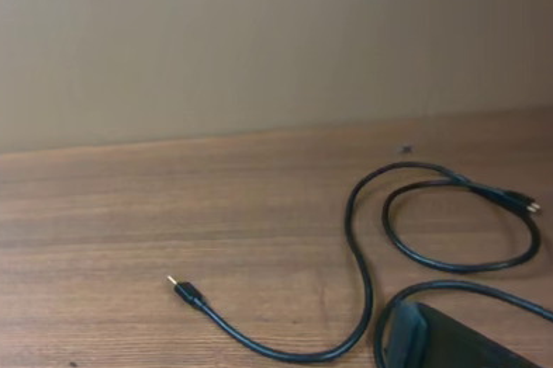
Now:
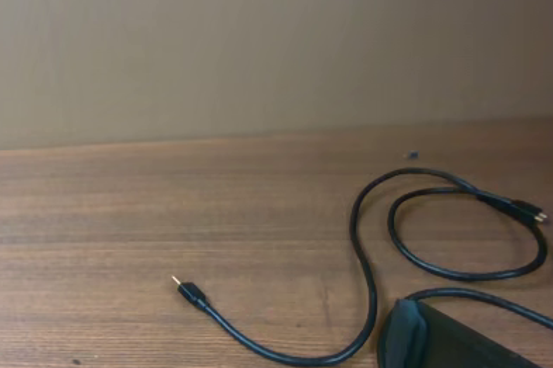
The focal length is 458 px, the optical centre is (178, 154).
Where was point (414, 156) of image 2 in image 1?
[407, 150]
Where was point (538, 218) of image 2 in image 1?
[530, 208]
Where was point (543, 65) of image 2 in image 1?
[534, 56]
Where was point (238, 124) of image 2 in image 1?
[232, 122]
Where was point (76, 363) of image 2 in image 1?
[73, 365]
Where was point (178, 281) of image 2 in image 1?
[174, 281]
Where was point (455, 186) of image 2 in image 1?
[448, 178]
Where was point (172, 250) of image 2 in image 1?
[167, 250]
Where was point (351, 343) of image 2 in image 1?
[347, 338]
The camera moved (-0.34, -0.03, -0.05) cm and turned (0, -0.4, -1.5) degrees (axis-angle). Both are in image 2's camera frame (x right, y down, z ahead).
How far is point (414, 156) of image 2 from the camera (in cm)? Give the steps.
Match in image 1: (407, 150)
Lens distortion: small
With the camera's turn undone = (407, 150) rotated by (0, 0.4, 1.5) degrees = (411, 156)
Disparity in x = 411 - 414 = -3 px, too small to triangulate
Depth by eye ≈ 52.5 cm
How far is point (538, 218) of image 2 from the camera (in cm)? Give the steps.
Match in image 1: (530, 208)
Lens distortion: small
With the camera's turn undone = (530, 208) rotated by (0, 0.4, 1.5) degrees = (534, 218)
Disparity in x = 534 - 538 = -4 px, too small to triangulate
Depth by eye ≈ 39.5 cm
